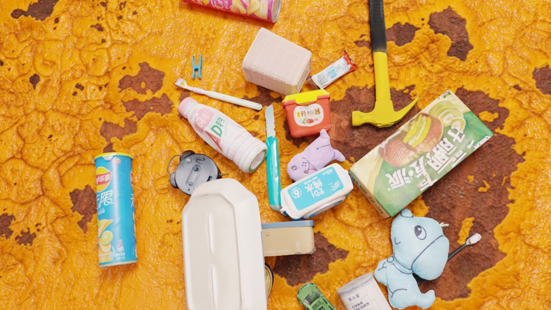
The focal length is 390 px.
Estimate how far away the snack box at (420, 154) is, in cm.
72.1
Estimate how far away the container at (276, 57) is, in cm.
77.7
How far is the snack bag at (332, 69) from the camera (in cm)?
79.2
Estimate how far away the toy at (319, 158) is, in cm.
74.5
